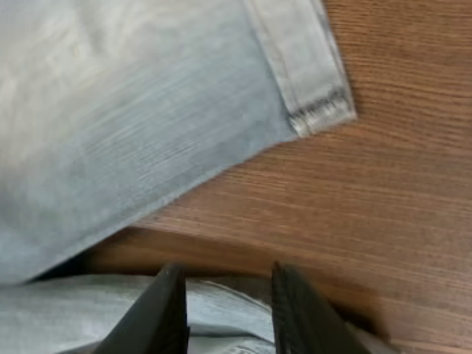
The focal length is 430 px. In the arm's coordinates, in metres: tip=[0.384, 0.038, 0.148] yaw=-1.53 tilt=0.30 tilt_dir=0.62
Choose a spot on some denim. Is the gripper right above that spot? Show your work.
Denim: at (78, 48)
Spot straight below the gripper: (285, 137)
Error right in the picture ~ -0.126 m
Error up in the picture ~ 0.049 m
Picture right, in the arm's axes = (cos(yaw), sin(yaw)) = (cos(-1.53), sin(-1.53)) = (0.041, -0.999)
Picture up, in the arm's axes = (-sin(yaw), cos(yaw)) = (0.999, 0.041)
Move = error right * picture right + error up * picture up = -0.126 * (0.041, -0.999) + 0.049 * (0.999, 0.041) = (0.044, 0.128) m
New position = tip + move = (0.384, 0.038) + (0.044, 0.128) = (0.428, 0.166) m
Distance to move = sqrt(0.044**2 + 0.128**2) = 0.135 m
Lined up (within 0.02 m)? 0.135 >= 0.02, so no
